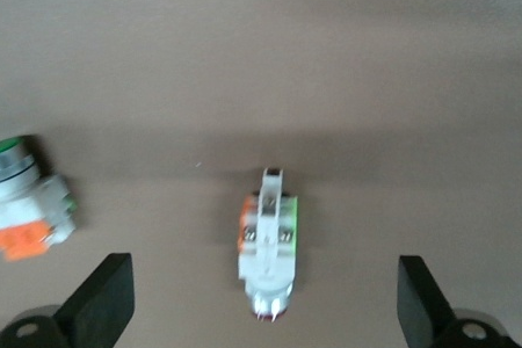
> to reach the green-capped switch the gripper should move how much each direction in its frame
5.4 inches to the left; 0.3 inches up; 2.9 inches forward.
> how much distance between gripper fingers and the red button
Around 2.8 inches.
